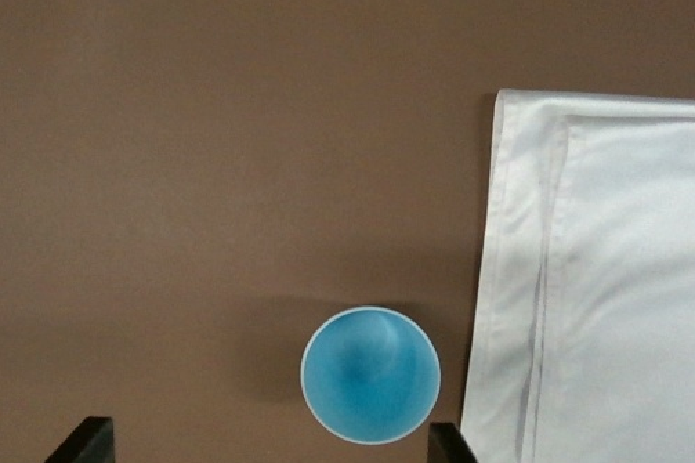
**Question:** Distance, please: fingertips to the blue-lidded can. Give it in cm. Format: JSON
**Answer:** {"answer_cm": null}

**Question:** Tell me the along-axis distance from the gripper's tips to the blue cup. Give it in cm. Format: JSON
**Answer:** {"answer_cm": 20.9}

